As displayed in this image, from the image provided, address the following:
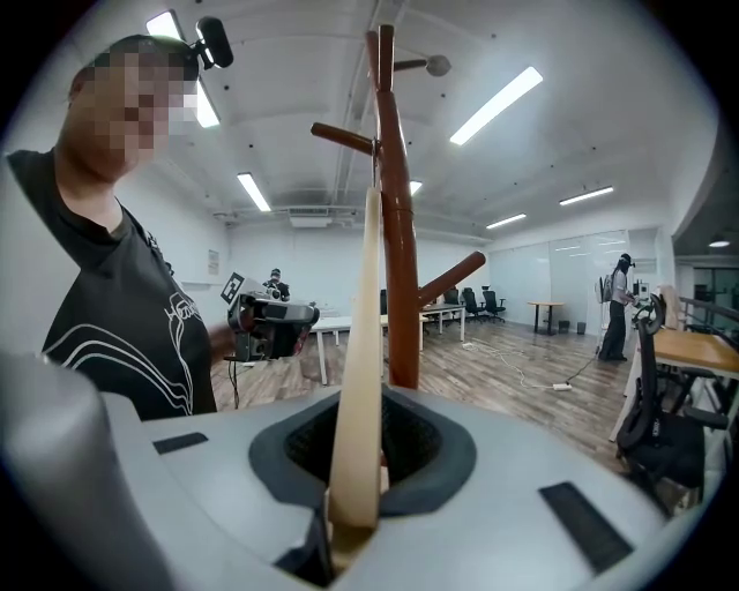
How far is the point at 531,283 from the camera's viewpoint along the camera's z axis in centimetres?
391.9

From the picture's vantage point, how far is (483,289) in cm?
536.8

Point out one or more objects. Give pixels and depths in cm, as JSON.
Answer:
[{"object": "pole", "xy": [398, 266], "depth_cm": 15.1}]

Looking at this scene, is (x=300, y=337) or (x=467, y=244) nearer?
(x=300, y=337)

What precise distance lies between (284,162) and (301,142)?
55.2 centimetres

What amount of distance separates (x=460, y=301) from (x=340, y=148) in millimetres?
5290

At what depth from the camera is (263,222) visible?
3982mm

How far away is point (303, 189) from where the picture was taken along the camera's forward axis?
3298 mm

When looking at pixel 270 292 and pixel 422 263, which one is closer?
pixel 270 292

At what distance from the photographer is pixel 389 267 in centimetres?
15.6

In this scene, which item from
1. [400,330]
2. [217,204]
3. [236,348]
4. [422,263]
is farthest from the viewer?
[422,263]

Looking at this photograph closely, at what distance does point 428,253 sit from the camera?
5.079 metres

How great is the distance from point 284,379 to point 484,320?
5.805 m

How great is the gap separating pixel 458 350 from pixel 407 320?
3.300 m

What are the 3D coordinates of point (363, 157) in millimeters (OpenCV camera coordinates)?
(-122, -2518, 2642)

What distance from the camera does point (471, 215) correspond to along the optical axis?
16.513ft

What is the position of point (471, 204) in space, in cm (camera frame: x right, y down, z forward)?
(301.9, -275.1, 439.4)

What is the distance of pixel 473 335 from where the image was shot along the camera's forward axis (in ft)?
12.205
